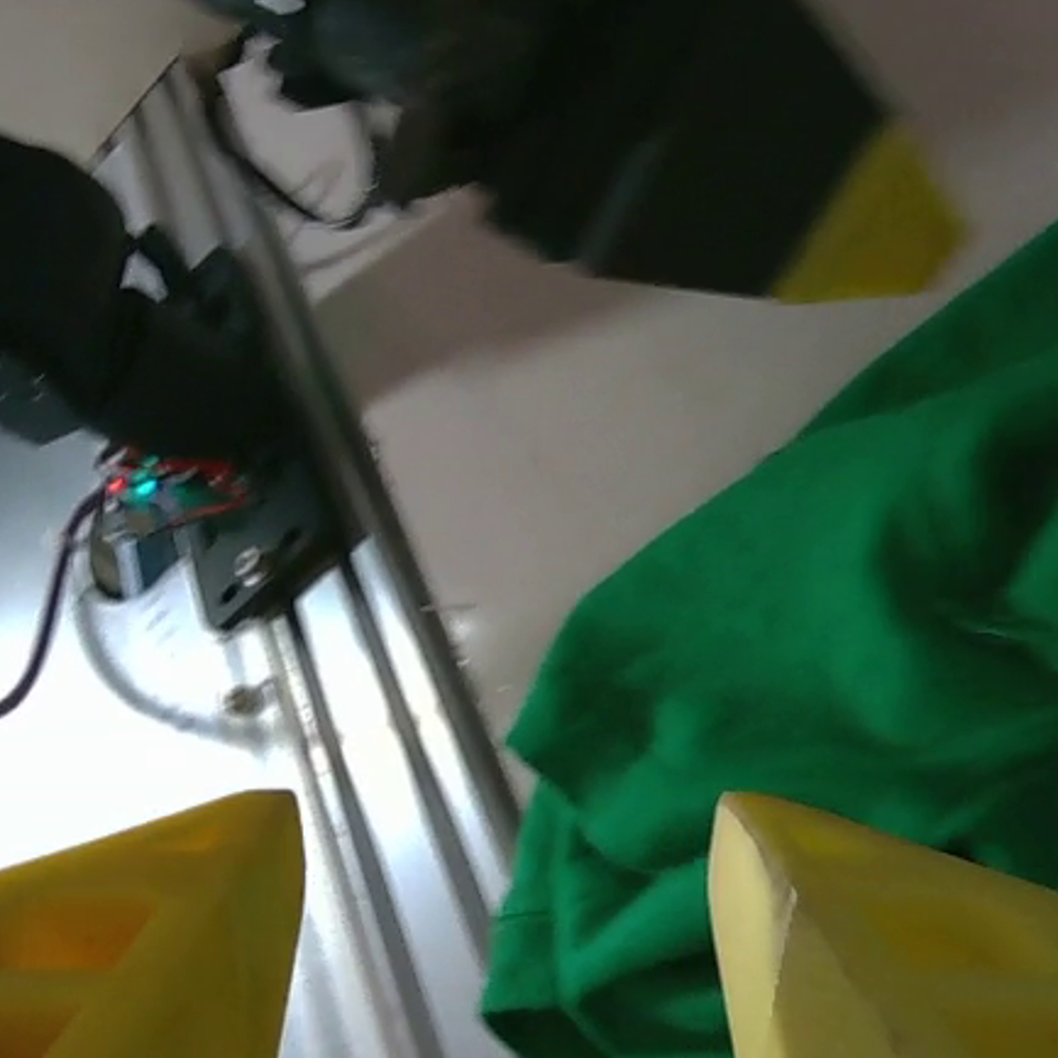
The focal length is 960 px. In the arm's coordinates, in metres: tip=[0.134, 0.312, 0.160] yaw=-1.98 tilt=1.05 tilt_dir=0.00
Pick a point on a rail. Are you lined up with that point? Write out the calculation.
Rail: at (357, 616)
Going straight down, the gripper lands at: (905, 905)
Error right in the picture ~ -0.170 m
Error up in the picture ~ 0.097 m
Picture right, in the arm's axes = (cos(yaw), sin(yaw)) = (cos(-1.98), sin(-1.98)) = (-0.398, -0.917)
Picture up, in the arm's axes = (-sin(yaw), cos(yaw)) = (0.917, -0.398)
Move = error right * picture right + error up * picture up = -0.170 * (-0.398, -0.917) + 0.097 * (0.917, -0.398) = (0.157, 0.117) m
Target = tip + move = (0.134, 0.312) + (0.157, 0.117) = (0.291, 0.429) m
Distance to move = sqrt(0.157**2 + 0.117**2) = 0.196 m
Lined up (within 0.02 m)? 0.196 >= 0.02, so no
